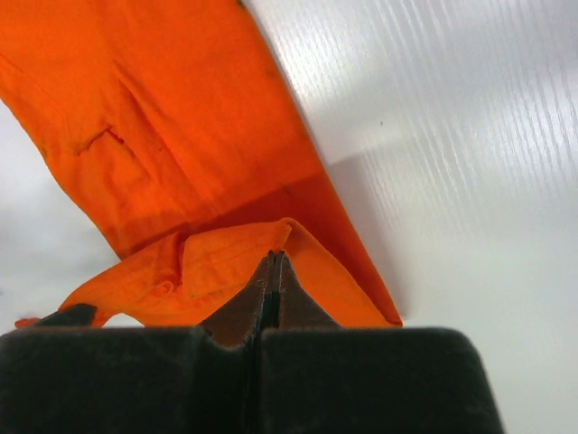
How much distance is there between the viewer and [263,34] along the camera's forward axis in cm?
18.4

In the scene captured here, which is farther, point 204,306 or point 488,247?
point 204,306

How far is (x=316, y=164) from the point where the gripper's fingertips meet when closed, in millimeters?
81

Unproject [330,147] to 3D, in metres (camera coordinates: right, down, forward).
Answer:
(0.023, -0.041, 0.203)

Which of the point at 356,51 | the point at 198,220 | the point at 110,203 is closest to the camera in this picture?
the point at 356,51

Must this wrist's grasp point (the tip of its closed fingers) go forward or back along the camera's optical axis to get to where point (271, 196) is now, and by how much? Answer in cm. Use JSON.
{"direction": "forward", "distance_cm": 7.9}

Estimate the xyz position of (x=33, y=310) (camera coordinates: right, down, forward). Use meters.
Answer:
(-0.315, 0.112, 0.428)

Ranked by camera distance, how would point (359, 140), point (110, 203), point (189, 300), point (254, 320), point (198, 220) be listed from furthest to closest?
point (110, 203) → point (198, 220) → point (189, 300) → point (359, 140) → point (254, 320)

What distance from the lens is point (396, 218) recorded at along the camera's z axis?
21.2cm

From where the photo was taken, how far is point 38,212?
0.325 metres

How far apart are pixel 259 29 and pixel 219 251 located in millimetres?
123

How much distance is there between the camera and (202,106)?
21.0cm

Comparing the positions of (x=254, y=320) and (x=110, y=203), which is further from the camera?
(x=110, y=203)

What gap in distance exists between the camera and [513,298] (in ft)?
0.702

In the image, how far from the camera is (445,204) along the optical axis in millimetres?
198

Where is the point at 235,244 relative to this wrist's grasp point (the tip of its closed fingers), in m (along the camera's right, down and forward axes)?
(-0.026, -0.005, 0.055)

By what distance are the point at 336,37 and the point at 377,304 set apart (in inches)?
6.59

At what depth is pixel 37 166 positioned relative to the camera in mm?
292

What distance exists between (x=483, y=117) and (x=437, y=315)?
0.133 meters

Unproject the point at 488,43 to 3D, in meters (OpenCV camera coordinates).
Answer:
(0.087, -0.077, 0.155)

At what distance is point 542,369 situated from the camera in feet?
0.764

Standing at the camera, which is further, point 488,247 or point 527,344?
point 527,344

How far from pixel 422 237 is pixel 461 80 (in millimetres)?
90

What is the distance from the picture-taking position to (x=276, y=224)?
0.626ft

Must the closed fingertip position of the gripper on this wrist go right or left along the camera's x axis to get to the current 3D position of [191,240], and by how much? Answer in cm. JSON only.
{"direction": "left", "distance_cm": 5.6}

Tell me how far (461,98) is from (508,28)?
32 millimetres

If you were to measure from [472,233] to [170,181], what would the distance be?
0.643ft
